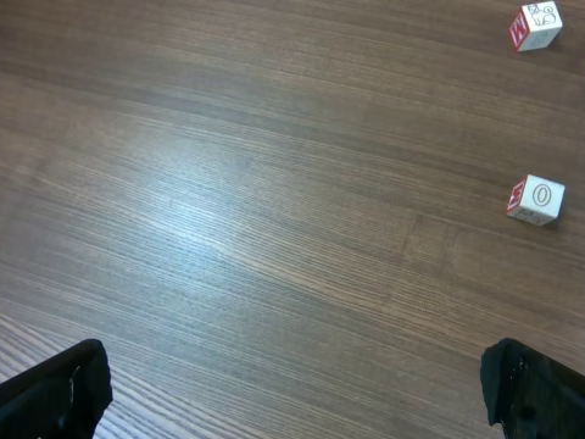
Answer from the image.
Measured from the camera, the spot at [429, 190] is 14 in away.
The photo places the spot at [568, 201] at a depth of 14 in.
The spot at [185, 239] is at a depth of 15 in.
Between the spot at [529, 300] and the spot at [266, 320], the distance is 9 in.
The depth of the spot at [529, 300] is 13 in.
